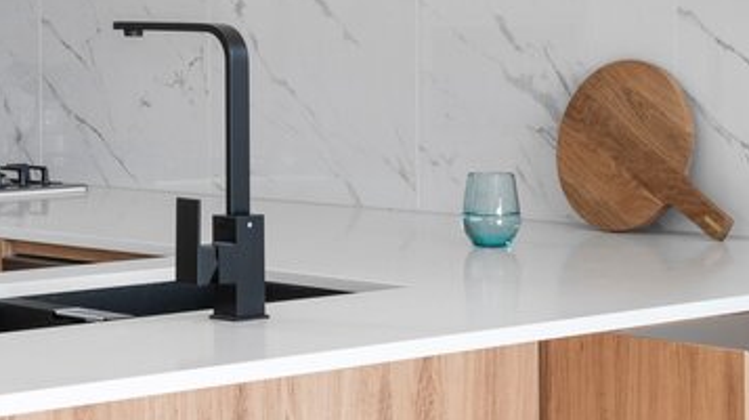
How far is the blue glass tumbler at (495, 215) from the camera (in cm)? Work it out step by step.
Endpoints: (491, 171), (491, 250)
True span ≈ 12.1 cm
Apparent span = 250 - 171 = 79 px
Focal length ≈ 2020 px
Depth = focal length · true span / apparent span = 2020 · 12.1 / 79 = 309.4 cm
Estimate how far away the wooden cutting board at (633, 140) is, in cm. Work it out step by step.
Endpoints: (632, 59), (632, 233)
True span ≈ 28.6 cm
Apparent span = 233 - 59 = 174 px
Depth = focal length · true span / apparent span = 2020 · 28.6 / 174 = 332.0 cm
